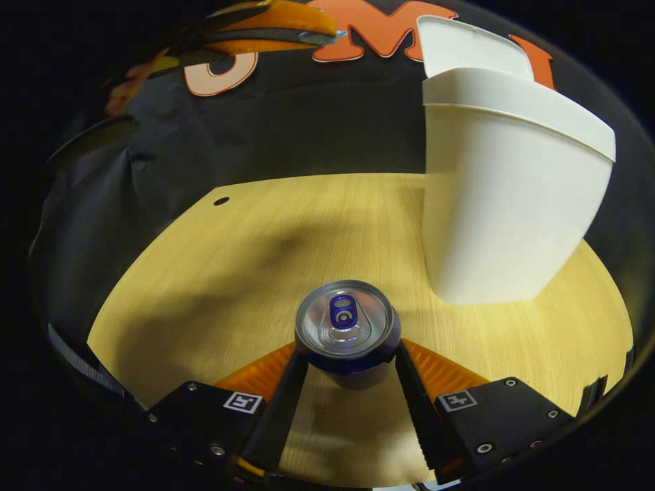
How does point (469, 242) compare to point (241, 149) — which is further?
point (241, 149)

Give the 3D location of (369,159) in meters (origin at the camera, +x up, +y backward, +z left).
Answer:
(0.263, -0.540, -0.108)

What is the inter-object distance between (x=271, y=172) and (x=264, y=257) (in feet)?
1.296

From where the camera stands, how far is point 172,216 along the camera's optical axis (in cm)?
62.1

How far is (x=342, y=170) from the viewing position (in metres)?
0.578

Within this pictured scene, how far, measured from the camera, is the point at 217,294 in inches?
11.07

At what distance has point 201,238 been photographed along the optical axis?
42.0 centimetres

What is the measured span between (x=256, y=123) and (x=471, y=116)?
57.9cm

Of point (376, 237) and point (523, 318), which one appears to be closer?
point (523, 318)

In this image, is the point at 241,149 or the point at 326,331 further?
the point at 241,149

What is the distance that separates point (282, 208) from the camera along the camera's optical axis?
45.8cm

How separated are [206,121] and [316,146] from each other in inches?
14.62

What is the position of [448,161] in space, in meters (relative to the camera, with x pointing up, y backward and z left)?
(0.084, -0.155, -0.102)

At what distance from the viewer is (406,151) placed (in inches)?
19.66

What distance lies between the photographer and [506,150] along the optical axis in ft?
0.338

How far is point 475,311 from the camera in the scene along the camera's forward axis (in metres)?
0.195

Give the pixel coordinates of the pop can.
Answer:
(347, 328)

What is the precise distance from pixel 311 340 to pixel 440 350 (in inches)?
5.94
